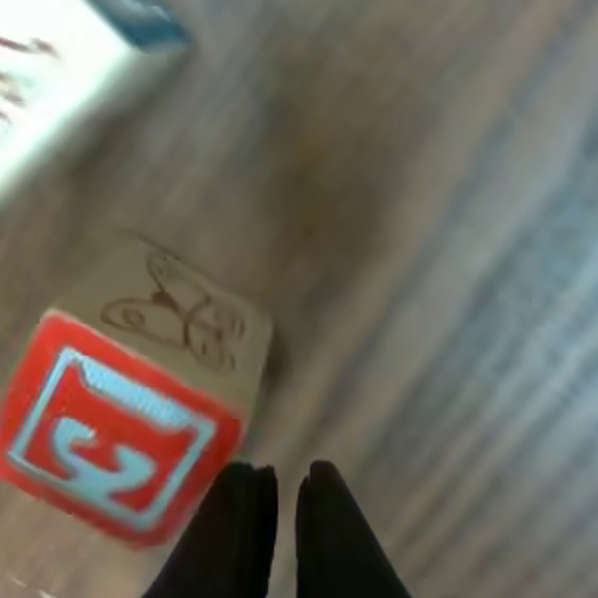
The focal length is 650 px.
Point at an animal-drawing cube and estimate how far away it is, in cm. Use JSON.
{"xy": [132, 396], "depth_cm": 8.5}
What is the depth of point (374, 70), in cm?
9.4
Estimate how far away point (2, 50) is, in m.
0.069
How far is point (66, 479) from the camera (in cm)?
8.8
